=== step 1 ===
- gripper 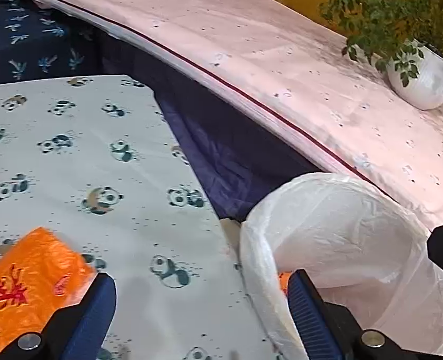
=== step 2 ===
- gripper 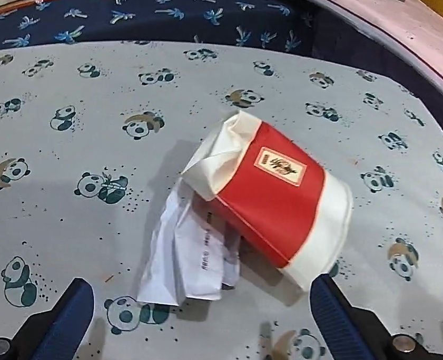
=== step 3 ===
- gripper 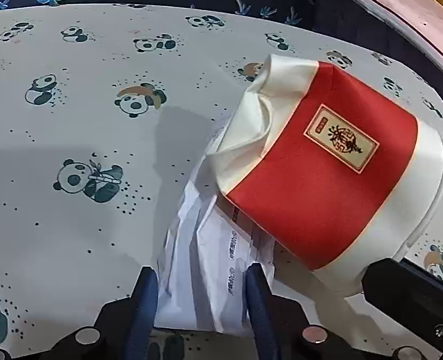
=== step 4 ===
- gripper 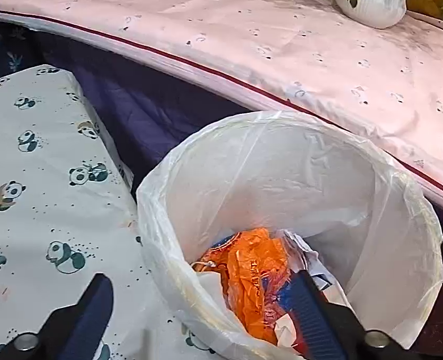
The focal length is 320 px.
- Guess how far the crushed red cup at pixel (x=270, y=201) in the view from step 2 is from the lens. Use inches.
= 6.2
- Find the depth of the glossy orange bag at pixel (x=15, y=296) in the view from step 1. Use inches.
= 6.4
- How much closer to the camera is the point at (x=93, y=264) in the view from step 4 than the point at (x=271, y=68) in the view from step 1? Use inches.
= 11.7
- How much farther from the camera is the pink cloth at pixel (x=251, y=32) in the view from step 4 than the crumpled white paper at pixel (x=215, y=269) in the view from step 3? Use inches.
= 12.5
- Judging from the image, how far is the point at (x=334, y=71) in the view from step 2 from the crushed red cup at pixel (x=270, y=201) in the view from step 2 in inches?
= 11.6
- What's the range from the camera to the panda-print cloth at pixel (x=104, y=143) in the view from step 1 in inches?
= 12.8
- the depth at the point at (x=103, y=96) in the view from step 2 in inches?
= 10.8
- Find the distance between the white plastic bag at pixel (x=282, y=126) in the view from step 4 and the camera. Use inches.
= 12.7
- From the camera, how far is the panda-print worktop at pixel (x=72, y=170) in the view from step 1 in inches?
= 11.3
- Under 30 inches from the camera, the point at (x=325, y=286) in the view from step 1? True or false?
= True.
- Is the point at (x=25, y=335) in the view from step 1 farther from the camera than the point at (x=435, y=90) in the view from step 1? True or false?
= False.
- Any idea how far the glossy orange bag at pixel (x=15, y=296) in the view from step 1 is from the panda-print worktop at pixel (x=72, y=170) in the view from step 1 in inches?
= 5.9
